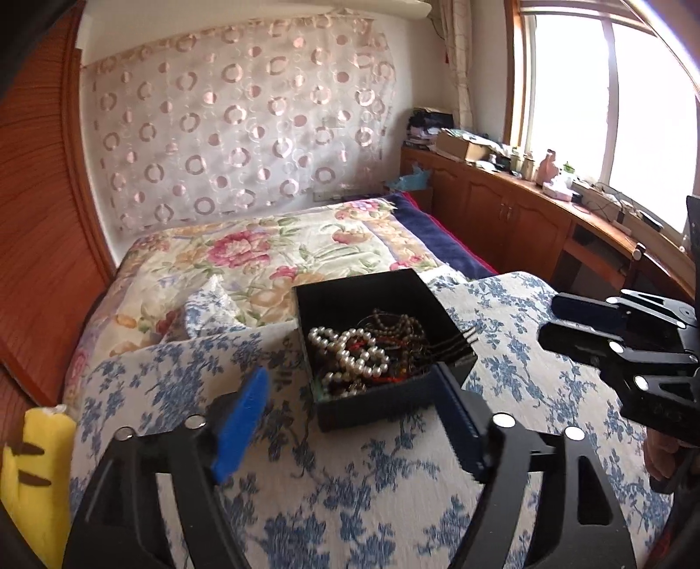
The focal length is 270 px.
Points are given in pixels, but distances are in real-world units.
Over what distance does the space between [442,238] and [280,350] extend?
991mm

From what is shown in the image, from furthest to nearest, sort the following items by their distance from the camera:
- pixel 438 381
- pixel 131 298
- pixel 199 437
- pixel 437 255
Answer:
pixel 437 255
pixel 131 298
pixel 438 381
pixel 199 437

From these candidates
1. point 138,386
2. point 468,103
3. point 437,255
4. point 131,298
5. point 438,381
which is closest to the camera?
point 438,381

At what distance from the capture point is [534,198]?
3.440 ft

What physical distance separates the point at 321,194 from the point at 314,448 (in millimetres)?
2050

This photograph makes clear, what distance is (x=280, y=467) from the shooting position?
174mm

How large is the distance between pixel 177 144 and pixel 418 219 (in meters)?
1.67

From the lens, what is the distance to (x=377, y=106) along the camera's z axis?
5.494ft

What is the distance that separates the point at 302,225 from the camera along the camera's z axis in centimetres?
117.5

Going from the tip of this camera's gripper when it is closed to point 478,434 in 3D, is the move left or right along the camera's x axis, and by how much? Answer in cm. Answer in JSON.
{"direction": "right", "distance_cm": 4.0}

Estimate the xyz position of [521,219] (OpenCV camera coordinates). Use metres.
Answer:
(0.902, -0.410, 1.165)

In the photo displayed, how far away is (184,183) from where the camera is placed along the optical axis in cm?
154.0

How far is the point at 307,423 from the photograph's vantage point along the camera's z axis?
207mm

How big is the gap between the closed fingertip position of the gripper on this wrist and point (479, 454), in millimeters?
79

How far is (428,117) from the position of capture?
166.2cm

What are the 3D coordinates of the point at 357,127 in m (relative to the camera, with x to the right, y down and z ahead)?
(0.059, -1.287, 1.740)

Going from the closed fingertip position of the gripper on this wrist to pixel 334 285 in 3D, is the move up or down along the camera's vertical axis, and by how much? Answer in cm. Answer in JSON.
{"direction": "up", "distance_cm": 4.7}

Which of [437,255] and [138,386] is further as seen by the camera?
[437,255]

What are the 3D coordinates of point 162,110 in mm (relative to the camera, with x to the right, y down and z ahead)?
(-1262, -1265, 1147)

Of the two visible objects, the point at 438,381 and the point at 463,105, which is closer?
the point at 438,381

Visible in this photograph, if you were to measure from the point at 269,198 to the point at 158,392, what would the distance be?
6.257ft

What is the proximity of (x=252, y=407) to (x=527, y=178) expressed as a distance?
5.939ft

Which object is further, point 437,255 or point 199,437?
point 437,255

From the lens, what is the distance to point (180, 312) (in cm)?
64.0

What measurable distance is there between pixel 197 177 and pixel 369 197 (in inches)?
52.21

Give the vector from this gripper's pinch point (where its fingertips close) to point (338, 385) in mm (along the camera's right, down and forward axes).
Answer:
(-9, 38, 85)

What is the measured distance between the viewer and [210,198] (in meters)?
1.69
